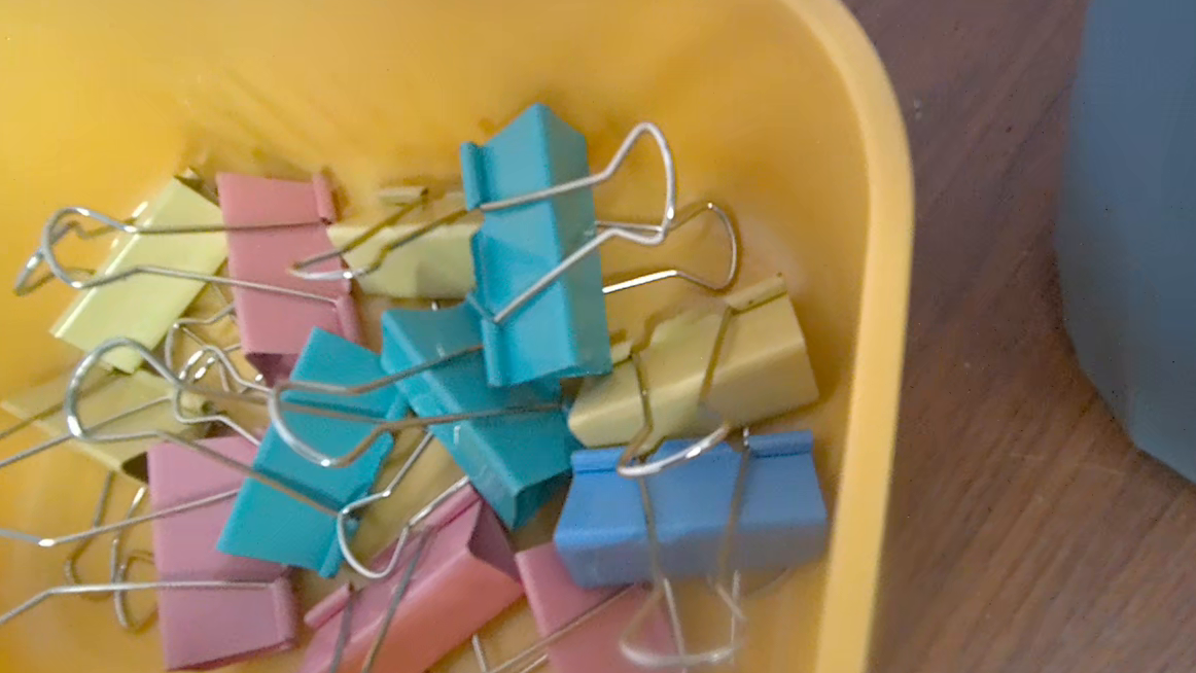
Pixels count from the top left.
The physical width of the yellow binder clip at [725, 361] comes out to 2.5cm.
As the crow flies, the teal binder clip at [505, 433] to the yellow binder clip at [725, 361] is 5.1cm.
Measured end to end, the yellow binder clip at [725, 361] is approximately 5.3cm.
